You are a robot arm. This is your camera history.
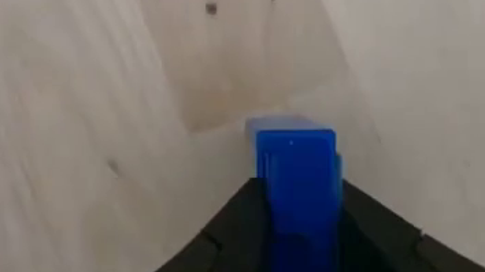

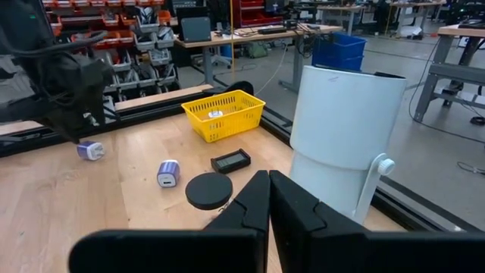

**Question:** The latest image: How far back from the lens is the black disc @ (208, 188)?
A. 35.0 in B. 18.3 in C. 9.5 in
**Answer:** C

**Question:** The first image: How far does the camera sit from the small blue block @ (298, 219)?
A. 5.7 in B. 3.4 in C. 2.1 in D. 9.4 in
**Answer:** B

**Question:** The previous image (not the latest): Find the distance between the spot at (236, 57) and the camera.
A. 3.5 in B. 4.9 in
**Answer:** B

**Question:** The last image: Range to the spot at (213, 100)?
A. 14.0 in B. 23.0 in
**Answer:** B

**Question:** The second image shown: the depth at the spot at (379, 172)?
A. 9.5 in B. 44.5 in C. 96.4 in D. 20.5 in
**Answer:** A

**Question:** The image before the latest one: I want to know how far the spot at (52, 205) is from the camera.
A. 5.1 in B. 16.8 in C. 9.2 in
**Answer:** A

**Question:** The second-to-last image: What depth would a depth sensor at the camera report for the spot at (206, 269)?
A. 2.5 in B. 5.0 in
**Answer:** A

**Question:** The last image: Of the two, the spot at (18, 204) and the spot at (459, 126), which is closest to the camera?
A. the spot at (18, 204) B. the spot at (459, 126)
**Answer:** A

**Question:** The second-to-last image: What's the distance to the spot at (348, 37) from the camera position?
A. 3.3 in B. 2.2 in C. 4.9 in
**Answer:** C

